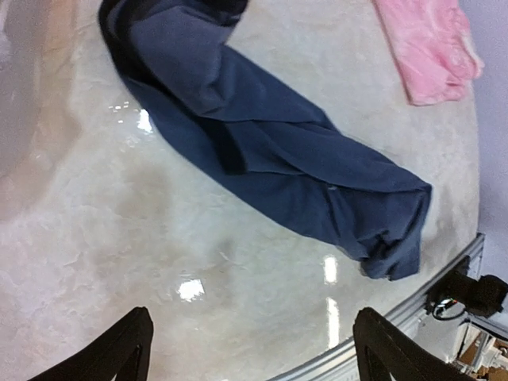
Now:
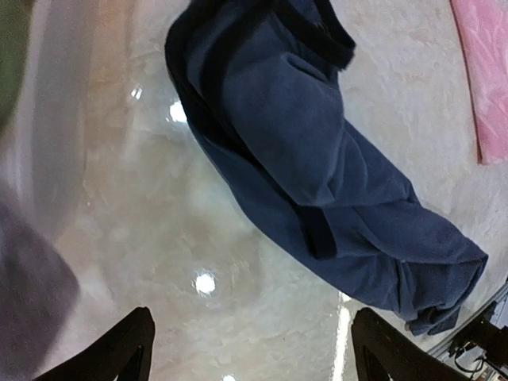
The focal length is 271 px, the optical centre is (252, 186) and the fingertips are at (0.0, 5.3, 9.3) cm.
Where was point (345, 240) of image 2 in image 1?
[259, 158]
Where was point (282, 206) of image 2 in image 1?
[192, 126]
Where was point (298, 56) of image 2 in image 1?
[192, 8]
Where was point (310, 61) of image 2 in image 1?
[203, 11]
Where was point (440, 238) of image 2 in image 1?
[367, 163]
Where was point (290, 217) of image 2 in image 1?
[200, 136]
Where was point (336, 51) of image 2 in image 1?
[223, 1]
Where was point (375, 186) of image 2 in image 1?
[275, 104]
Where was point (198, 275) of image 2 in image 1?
[128, 197]
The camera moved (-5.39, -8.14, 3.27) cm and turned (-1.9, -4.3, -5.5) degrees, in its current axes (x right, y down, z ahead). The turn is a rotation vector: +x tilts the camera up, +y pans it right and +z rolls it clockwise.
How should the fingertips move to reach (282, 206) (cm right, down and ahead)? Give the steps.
In image 1: (192, 126)
Lens distortion: small
With the camera's turn undone = (192, 126) rotated by (1.9, 4.3, 5.5) degrees = (219, 113)
Parallax in y = 113 - 206 = -93 px
Pixels from centre = 113 - 186 = -73 px
Depth = (focal length × move down - pixels from centre × move ahead) / parallax = (271 × (-8.14) - (-73) × 3.27) / (-93) = (-2205.94 - (-238.71)) / (-93) = -1967.23 / (-93) = 21.2 cm
Right of the camera = (x - centre x) × depth / focal length = (282 - 252) × 21.2 / 271 = 2.3 cm
Down from the camera = (y - centre y) × depth / focal length = (206 - 186) × 21.2 / 271 = 1.6 cm
Offset = (right, down, depth) - fingertips = (2.3, 1.6, 21.2) - (0.0, 5.3, 9.3) = (2.3, -3.7, 11.9) cm
Between the fingers? no
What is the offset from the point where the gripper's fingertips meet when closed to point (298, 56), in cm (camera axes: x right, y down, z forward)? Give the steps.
In image 1: (192, 8)
Lens distortion: too large to triangulate
Estimated depth ≈ 17.8 cm
Right of the camera ≈ 3.4 cm
Down from the camera ≈ -9.3 cm
Offset = (right, down, depth) - fingertips = (3.4, -9.3, 17.8) - (0.0, 5.3, 9.3) = (3.4, -14.6, 8.5) cm
Between the fingers? no
